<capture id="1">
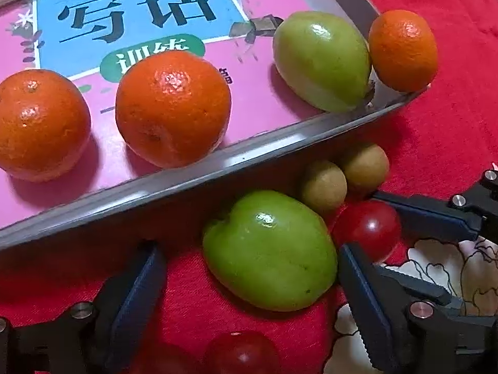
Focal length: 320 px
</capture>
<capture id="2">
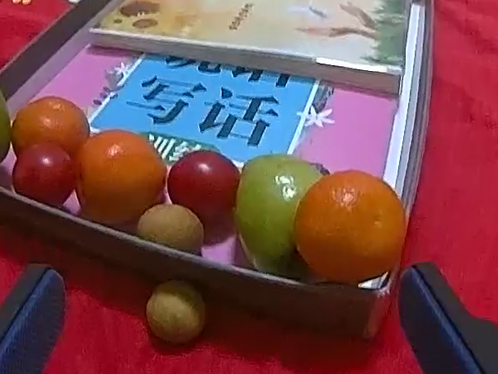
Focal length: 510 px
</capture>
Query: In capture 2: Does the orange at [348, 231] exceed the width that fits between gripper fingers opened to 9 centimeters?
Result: no
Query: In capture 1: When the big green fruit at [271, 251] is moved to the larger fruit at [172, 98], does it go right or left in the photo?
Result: left
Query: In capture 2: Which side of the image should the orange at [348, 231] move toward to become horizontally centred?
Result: left
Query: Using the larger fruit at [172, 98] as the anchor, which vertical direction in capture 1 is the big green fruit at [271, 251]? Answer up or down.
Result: down
